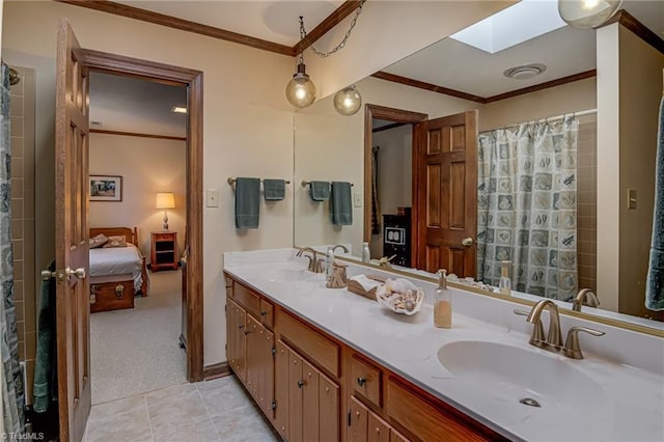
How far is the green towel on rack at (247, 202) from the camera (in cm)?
268.0
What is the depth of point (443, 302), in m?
1.388
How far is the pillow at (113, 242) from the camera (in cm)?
567.8
